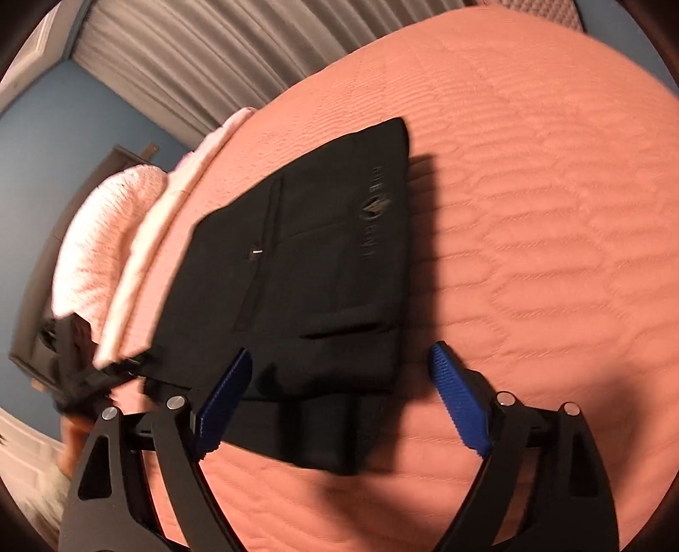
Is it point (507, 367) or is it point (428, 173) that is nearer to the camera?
point (507, 367)

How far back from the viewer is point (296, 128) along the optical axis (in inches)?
17.29

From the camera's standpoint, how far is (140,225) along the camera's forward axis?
2.668ft

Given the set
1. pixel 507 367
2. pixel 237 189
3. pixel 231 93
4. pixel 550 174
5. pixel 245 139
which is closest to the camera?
pixel 507 367

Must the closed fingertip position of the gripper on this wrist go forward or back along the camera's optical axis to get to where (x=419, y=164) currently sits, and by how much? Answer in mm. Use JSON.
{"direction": "forward", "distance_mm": 71}

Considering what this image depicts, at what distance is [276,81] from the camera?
1151 mm

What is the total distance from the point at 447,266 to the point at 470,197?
56mm

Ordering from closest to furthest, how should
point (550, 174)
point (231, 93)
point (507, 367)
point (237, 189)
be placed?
1. point (507, 367)
2. point (550, 174)
3. point (237, 189)
4. point (231, 93)

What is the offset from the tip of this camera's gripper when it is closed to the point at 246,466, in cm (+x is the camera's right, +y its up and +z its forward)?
(-6.5, -9.5, 0.9)

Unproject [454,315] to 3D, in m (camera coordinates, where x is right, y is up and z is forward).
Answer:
(0.062, -0.021, 0.129)

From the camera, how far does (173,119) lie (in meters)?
1.377

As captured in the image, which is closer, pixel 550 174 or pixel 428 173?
pixel 550 174

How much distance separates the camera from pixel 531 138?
146 mm

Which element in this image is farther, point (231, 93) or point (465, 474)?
point (231, 93)

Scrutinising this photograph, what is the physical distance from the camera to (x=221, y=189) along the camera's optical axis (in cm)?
50.2

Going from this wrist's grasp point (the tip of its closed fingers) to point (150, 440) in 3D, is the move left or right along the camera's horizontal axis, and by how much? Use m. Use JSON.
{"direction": "left", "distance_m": 0.061}

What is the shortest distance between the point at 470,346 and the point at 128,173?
1.205 m

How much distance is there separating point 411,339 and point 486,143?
0.170 m

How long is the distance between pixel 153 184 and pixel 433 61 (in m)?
1.081

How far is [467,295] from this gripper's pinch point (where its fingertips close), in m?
0.074

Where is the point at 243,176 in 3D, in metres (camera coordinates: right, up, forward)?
(-0.183, 0.193, 0.455)

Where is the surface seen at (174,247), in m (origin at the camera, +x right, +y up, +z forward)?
(-0.384, 0.067, 0.522)

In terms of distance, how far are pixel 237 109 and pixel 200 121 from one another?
0.321 m

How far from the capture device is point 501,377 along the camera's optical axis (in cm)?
10.0

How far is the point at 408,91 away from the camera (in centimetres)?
28.8

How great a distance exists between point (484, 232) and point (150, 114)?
7.310 feet

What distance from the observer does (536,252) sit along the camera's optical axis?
11.6 centimetres
